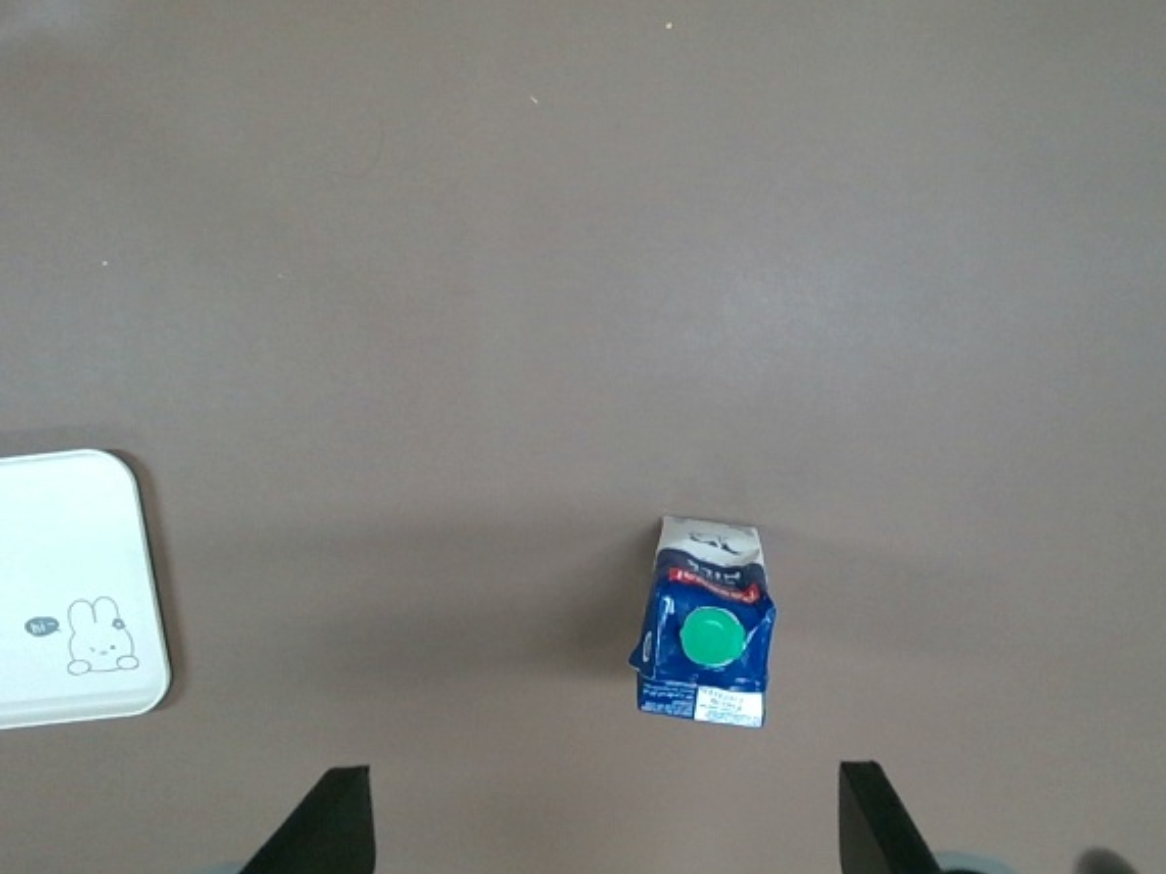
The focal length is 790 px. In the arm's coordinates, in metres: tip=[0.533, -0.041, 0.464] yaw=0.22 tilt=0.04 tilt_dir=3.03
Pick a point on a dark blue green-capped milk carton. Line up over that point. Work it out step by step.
Dark blue green-capped milk carton: at (709, 617)
Going straight down, the gripper lands at: (660, 503)
Error right in the image ≈ 0.031 m
Error up in the image ≈ -0.039 m
Image right, in the arm's axes = (cos(yaw), sin(yaw)) = (cos(0.22), sin(0.22)) = (0.976, 0.218)
Image up, in the arm's axes = (-sin(yaw), cos(yaw)) = (-0.218, 0.976)
Move = error right × image right + error up × image up = 0.031 × (0.976, 0.218) + (-0.039) × (-0.218, 0.976) = (0.039, -0.031) m
New position = tip + move = (0.533, -0.041) + (0.039, -0.031) = (0.572, -0.072) m
Length of the move = √(0.039² + (-0.031)²) = 0.050 m
Lined up to begin with (within 0.02 m)? 0.050 ≥ 0.02, so no
